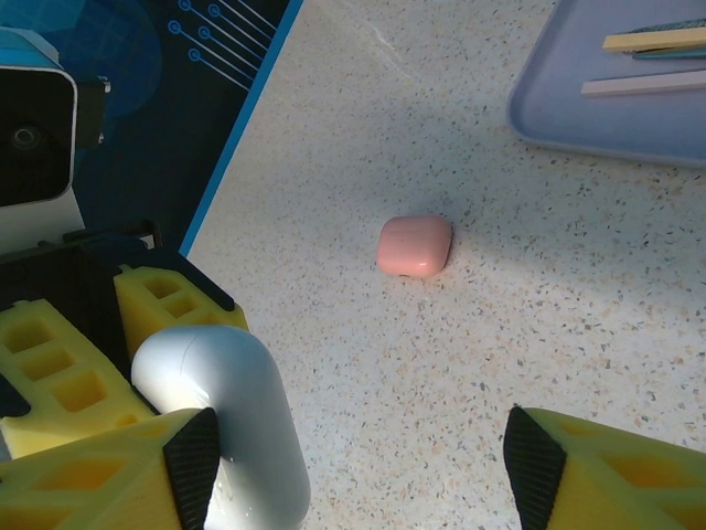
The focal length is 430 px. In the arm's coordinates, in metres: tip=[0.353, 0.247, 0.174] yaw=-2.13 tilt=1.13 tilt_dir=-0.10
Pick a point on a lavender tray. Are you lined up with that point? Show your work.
Lavender tray: at (575, 109)
Going straight down, the gripper lands at: (605, 463)
Gap right in the picture ≈ 0.036 m, after correcting for the viewing angle (in raw pixels, the point is left of the landing spot)
Gap up in the picture ≈ 0.193 m
Picture right, in the arm's axes = (cos(yaw), sin(yaw)) = (cos(-2.13), sin(-2.13)) = (-0.531, -0.848)
Picture up, in the arm's axes = (-sin(yaw), cos(yaw)) = (0.848, -0.531)
Move = gap right × picture right + gap up × picture up = 0.036 × (-0.531, -0.848) + 0.193 × (0.848, -0.531) = (0.145, -0.133) m
Goal = tip + move = (0.353, 0.247) + (0.145, -0.133) = (0.498, 0.114) m
Length of the move = √(0.145² + (-0.133)²) = 0.197 m
Lined up (within 0.02 m)? 0.197 ≥ 0.02, so no
